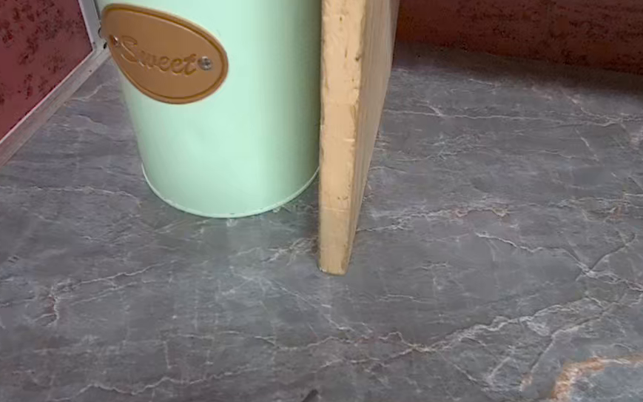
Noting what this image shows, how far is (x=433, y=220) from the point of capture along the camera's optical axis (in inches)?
10.61

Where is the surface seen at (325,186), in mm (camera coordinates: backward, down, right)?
(-208, -5, 3)

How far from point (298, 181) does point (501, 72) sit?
0.202m

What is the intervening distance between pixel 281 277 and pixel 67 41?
1.041 feet

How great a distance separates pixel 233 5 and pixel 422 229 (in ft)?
0.461

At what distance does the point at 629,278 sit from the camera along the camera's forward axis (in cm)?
24.4

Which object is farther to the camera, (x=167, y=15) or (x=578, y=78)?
(x=578, y=78)

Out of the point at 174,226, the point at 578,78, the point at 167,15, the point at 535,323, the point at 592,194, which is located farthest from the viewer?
the point at 578,78

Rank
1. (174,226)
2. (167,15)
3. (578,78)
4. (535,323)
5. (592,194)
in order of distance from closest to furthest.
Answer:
1. (167,15)
2. (535,323)
3. (174,226)
4. (592,194)
5. (578,78)

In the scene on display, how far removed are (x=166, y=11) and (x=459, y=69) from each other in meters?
0.250

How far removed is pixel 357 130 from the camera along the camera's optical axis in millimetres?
190

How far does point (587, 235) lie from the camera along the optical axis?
0.264 m

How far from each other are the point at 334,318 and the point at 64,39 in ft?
1.146

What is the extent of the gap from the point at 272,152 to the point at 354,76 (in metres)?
0.090

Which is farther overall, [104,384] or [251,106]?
[251,106]

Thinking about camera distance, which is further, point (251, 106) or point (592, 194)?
point (592, 194)

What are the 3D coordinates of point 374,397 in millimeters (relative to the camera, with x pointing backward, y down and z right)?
(-202, 75, 22)

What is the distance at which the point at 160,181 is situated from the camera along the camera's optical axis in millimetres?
269

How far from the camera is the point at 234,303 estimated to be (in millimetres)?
234

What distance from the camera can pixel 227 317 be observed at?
0.748 feet

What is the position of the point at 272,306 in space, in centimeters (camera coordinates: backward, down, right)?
(-23.3, 4.5, -2.1)

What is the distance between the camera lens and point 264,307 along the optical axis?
23.2 centimetres

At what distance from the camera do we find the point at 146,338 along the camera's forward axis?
0.221 m
